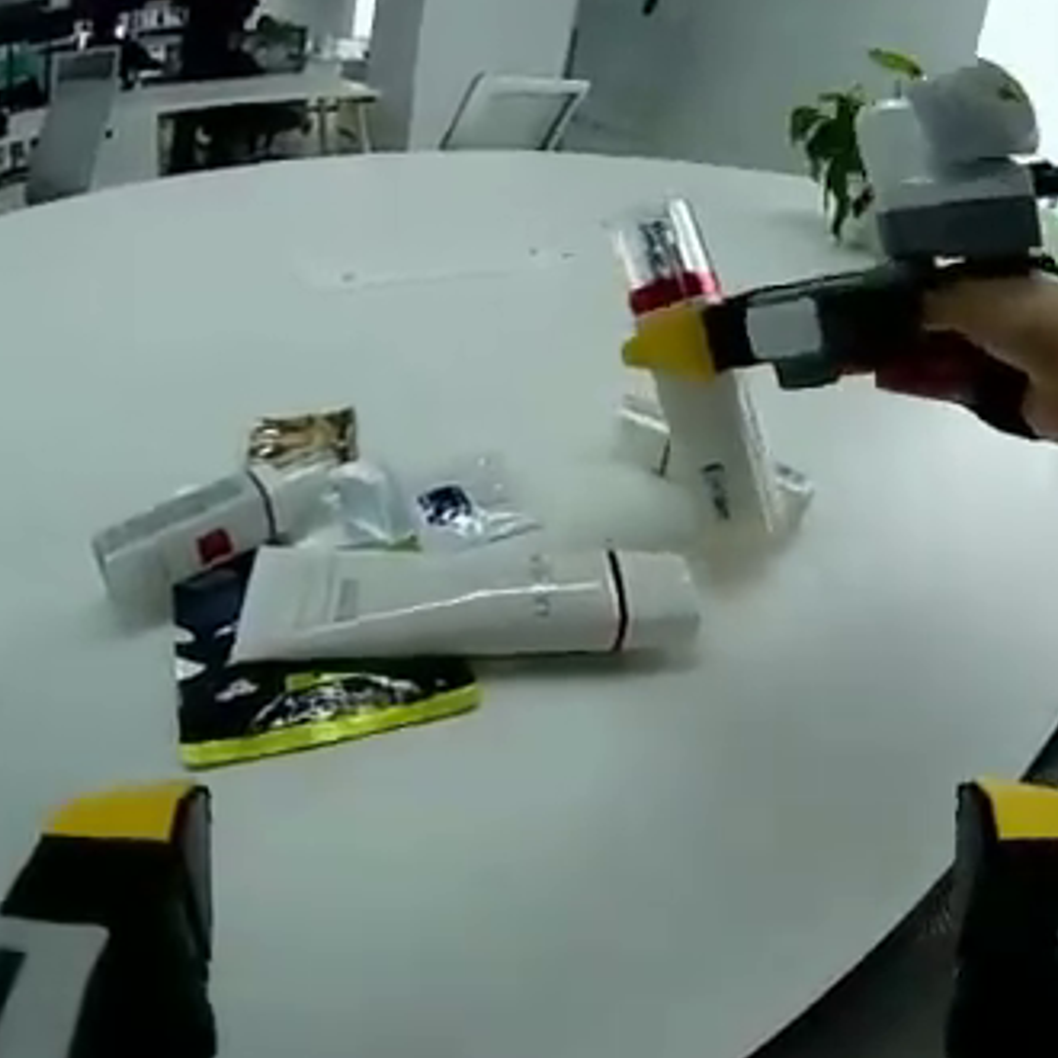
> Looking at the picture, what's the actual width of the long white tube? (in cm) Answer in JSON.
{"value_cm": 4.5}
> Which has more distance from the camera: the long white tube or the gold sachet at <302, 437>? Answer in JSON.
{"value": "gold sachet"}
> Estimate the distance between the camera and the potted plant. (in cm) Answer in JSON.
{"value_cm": 91.6}
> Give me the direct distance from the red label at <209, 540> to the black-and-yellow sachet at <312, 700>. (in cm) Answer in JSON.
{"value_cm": 8.7}
